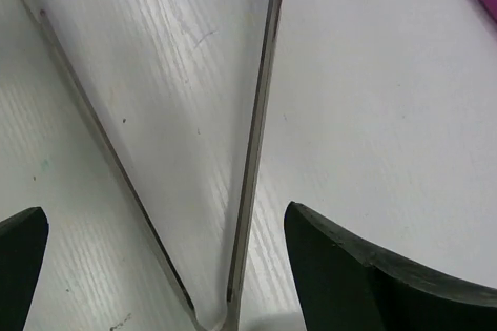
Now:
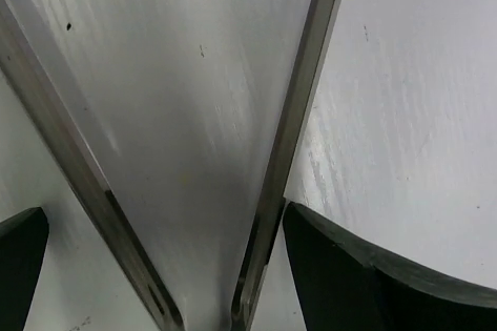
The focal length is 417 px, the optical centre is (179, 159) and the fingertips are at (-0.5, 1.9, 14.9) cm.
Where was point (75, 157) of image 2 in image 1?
[129, 188]
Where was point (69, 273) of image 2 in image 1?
[116, 279]
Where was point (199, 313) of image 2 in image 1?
[205, 304]
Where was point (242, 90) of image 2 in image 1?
[221, 155]
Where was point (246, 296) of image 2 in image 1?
[235, 286]
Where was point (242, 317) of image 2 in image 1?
[234, 302]
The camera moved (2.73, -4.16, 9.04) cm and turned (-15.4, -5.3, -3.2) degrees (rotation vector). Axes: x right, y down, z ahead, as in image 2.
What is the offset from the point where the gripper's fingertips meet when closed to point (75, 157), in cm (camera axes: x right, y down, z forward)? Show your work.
Match in image 1: (129, 188)
Lens distortion: small
With the camera's turn undone = (129, 188) rotated by (15.4, 5.3, 3.2) degrees = (169, 73)
Disparity in x = 169 − 75 = 94 px
Pixels from centre = 169 − 179 = -10 px
Depth = (focal length × move right − pixels from centre × move ahead) ÷ disparity = (417 × 2.73 − (-10) × 9.04) ÷ 94 = (1138.41 − (-90.4)) ÷ 94 = 1228.81 ÷ 94 = 13.1 cm
Right of the camera = (x − centre x) × depth ÷ focal length = (75 − 179) × 13.1 ÷ 417 = -3.3 cm
Down from the camera = (y − centre y) × depth ÷ focal length = (157 − 159) × 13.1 ÷ 417 = -0.1 cm
Offset = (right, down, depth) − fingertips = (-3.3, -0.1, 13.1) − (-0.5, 1.9, 14.9) = (-2.8, -2.0, -1.8) cm
Would the fingertips close on that exact spot? no
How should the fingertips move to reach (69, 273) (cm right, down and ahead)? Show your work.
Match in image 1: (116, 279)
Lens distortion: small
With the camera's turn undone = (116, 279) rotated by (15.4, 5.3, 3.2) degrees = (154, 161)
Disparity in y = 161 − 273 = -112 px
Pixels from centre = 161 − 159 = 2 px
Depth = (focal length × move down − pixels from centre × move ahead) ÷ disparity = (417 × (-4.16) − 2 × 9.04) ÷ (-112) = (-1734.72 − 18.08) ÷ (-112) = -1752.8 ÷ (-112) = 15.7 cm
Right of the camera = (x − centre x) × depth ÷ focal length = (69 − 179) × 15.7 ÷ 417 = -4.1 cm
Down from the camera = (y − centre y) × depth ÷ focal length = (273 − 159) × 15.7 ÷ 417 = 4.3 cm
Offset = (right, down, depth) − fingertips = (-4.1, 4.3, 15.7) − (-0.5, 1.9, 14.9) = (-3.6, 2.4, 0.8) cm
Would the fingertips close on that exact spot? no
